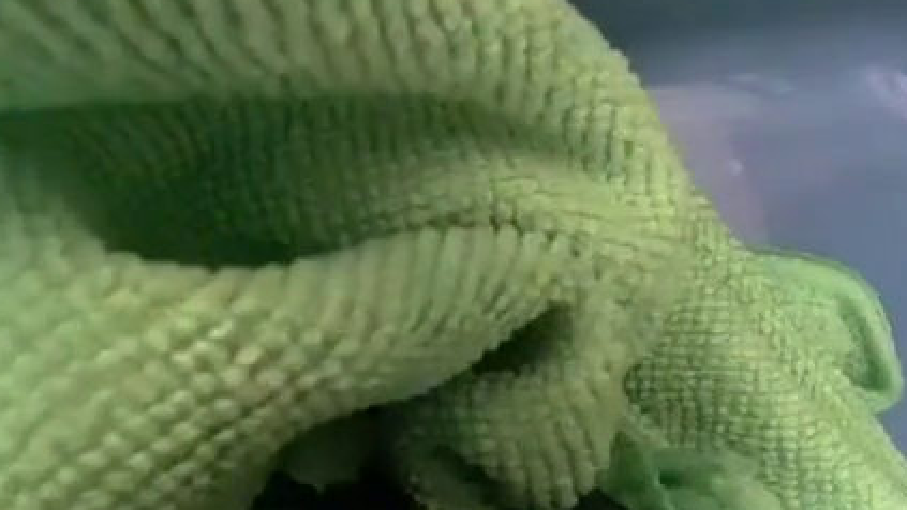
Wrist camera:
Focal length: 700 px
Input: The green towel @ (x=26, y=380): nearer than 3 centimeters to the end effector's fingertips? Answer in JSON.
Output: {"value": false}
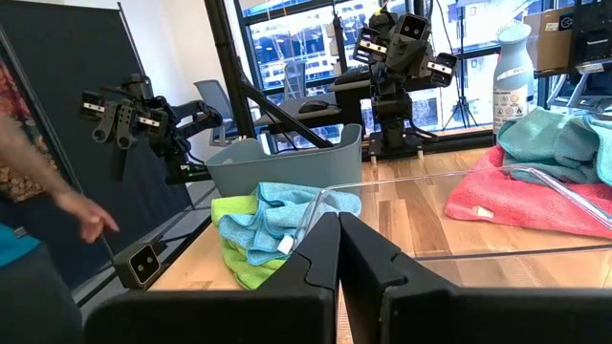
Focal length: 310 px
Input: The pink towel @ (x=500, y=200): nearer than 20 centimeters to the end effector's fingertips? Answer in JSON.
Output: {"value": false}
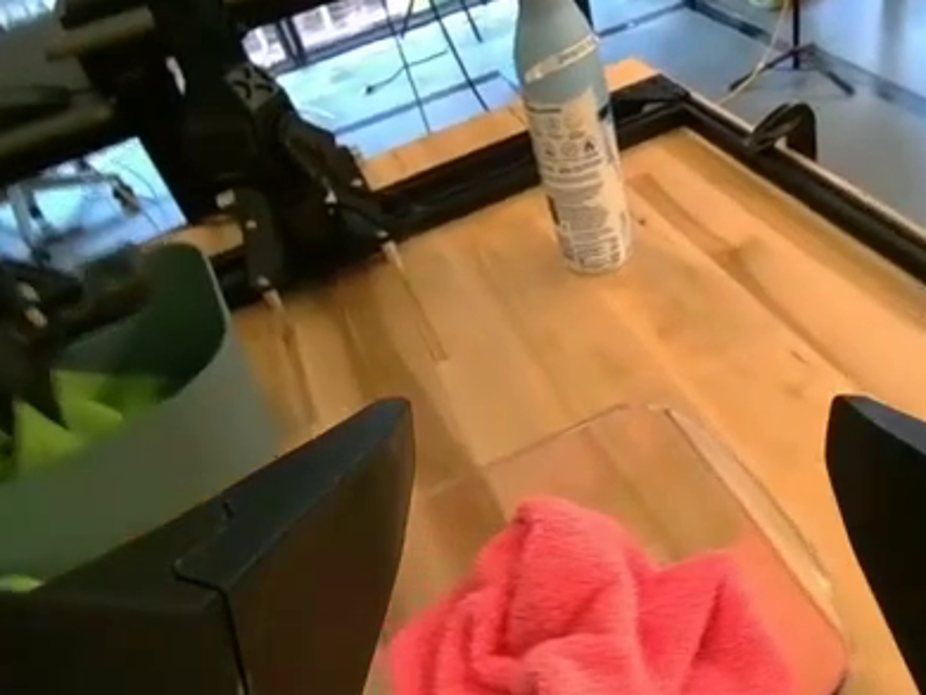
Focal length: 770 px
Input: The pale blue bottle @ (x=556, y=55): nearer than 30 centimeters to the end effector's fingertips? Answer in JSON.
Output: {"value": false}
